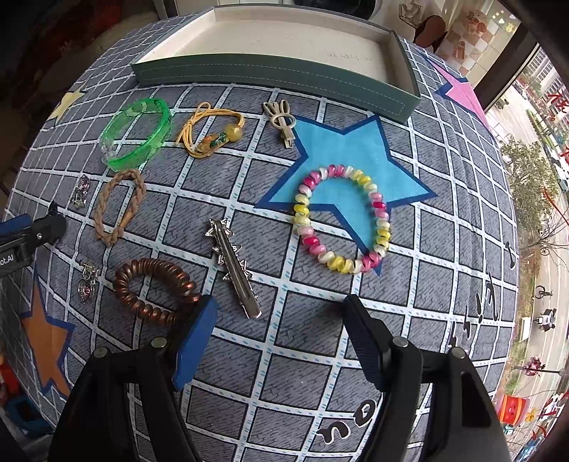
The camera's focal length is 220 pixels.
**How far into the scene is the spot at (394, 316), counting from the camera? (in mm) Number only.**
121

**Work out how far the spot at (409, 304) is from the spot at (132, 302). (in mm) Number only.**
174

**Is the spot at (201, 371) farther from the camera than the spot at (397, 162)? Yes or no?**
No.

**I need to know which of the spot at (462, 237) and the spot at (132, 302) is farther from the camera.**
spot at (462, 237)

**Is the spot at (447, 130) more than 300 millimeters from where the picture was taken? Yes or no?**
No.

